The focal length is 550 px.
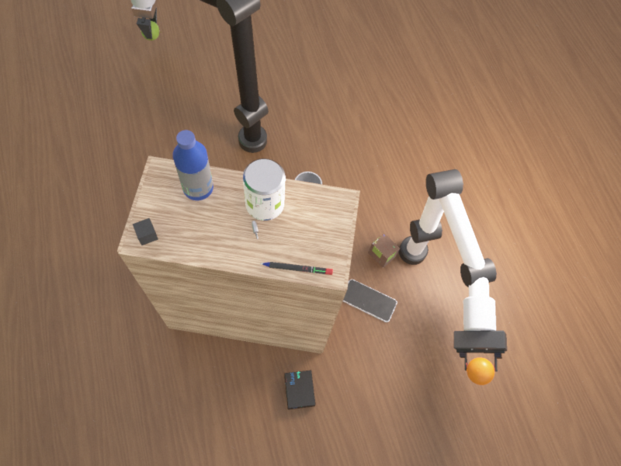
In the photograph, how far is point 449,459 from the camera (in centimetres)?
137.8

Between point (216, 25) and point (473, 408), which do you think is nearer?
point (473, 408)

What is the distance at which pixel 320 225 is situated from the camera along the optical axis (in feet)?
3.421

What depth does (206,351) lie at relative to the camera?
145.2 centimetres

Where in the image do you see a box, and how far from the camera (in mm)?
(300, 390), 1395 mm

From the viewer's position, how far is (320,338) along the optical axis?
132.1cm

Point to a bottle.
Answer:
(192, 166)

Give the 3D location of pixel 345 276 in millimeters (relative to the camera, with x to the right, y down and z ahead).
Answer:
(65, 80, 1002)

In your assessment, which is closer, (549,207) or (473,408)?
(473,408)

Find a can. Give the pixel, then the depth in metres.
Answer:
[264, 189], 0.943 metres

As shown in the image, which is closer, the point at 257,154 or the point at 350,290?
the point at 350,290

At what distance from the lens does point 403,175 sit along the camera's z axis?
5.635 feet

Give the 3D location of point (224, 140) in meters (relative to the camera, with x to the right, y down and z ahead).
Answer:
(-0.272, -0.291, 1.730)

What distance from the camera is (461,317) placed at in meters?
1.536

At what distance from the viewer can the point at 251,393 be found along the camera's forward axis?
1.414 metres

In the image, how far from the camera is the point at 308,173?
1576 mm

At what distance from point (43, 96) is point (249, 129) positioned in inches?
27.60

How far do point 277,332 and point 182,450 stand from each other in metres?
0.376

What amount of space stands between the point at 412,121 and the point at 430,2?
0.555 meters

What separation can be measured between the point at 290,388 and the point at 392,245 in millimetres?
480
